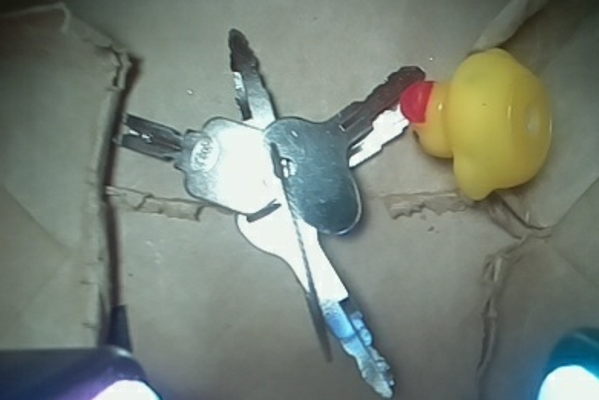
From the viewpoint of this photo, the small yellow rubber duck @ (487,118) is 10.7 cm away.
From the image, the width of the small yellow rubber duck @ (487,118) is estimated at 2.9 cm.
